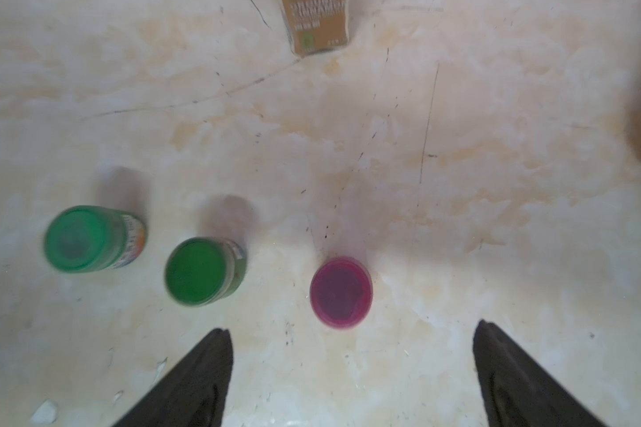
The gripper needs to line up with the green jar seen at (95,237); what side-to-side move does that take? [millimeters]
135mm left
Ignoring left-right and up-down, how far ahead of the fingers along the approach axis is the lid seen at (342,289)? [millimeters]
49mm
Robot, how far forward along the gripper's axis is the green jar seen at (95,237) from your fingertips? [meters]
0.061m
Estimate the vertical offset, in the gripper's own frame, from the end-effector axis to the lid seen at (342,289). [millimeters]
30mm down
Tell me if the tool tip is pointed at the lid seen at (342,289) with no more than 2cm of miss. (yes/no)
no
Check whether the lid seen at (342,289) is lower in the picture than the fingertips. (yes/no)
no
